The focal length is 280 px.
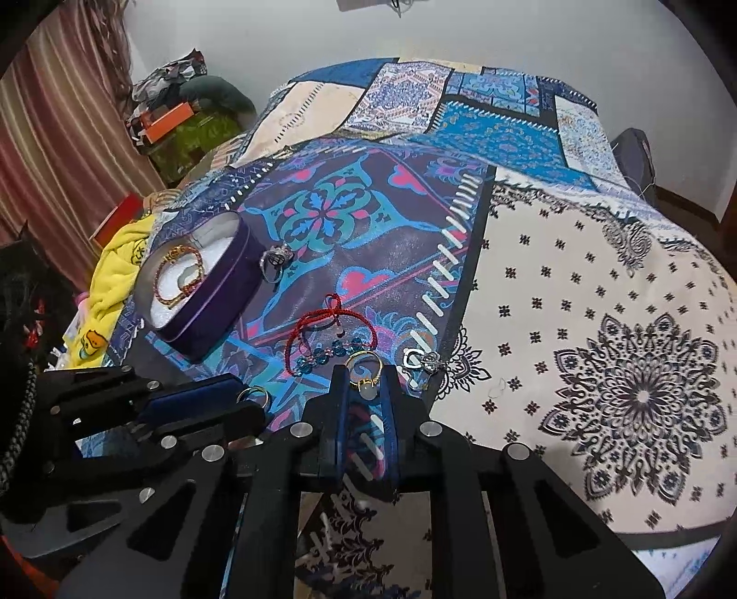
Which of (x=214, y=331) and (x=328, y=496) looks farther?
(x=214, y=331)

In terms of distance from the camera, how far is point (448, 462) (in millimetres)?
64

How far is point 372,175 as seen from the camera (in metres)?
0.195

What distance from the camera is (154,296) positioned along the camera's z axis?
0.170 meters

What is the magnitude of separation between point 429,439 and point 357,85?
665 millimetres

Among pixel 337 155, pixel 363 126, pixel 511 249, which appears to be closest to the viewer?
pixel 511 249

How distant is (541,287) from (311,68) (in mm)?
1554

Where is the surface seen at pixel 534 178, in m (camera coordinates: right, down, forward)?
(0.193, -0.139, 0.247)

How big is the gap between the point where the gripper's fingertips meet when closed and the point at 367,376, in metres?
0.007

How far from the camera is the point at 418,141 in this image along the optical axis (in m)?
0.288

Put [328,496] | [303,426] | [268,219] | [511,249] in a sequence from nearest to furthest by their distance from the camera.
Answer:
[303,426]
[328,496]
[511,249]
[268,219]

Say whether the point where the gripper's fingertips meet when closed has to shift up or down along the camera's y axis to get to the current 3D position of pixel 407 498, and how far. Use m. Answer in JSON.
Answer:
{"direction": "down", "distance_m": 0.042}

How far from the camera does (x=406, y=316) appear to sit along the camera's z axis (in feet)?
0.488

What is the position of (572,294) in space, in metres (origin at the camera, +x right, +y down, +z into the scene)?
(0.119, -0.006, 0.126)

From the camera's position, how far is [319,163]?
22.6 centimetres

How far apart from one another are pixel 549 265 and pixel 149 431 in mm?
216

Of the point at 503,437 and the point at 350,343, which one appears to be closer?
the point at 503,437

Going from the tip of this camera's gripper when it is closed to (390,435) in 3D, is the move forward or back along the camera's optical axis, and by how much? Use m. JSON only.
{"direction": "back", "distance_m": 0.051}

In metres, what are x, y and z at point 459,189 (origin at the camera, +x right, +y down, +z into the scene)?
(0.068, -0.078, 0.174)

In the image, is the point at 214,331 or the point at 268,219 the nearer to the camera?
the point at 214,331

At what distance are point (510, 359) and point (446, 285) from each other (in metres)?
0.052

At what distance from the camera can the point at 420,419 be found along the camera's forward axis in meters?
0.086

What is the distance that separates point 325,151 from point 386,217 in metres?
0.130

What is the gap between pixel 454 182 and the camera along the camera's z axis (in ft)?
0.589

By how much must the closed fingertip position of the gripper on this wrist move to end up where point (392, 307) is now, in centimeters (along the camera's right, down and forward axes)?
(1.7, -3.5, 2.3)

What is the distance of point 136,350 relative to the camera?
0.165m

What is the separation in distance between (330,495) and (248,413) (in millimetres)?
51
